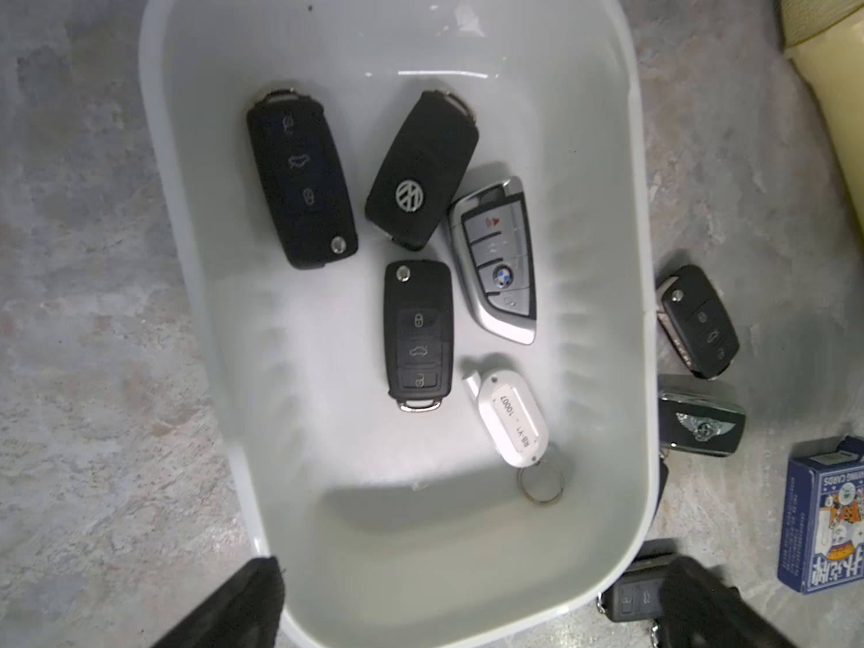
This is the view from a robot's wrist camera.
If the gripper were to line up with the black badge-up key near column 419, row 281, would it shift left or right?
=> left
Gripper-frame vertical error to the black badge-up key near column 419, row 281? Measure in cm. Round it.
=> up by 3cm
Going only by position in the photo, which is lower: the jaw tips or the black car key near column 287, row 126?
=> the jaw tips
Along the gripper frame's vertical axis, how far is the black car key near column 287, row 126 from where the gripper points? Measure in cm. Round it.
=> up by 9cm
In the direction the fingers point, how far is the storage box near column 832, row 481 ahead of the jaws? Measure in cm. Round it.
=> ~14cm
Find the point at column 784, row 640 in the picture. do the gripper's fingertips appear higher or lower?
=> higher
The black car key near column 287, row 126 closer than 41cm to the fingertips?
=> yes
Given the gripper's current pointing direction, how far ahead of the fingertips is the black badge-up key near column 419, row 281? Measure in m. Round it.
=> ~0.12m
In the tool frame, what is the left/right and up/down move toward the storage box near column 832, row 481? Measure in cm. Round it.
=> right by 25cm / down by 11cm
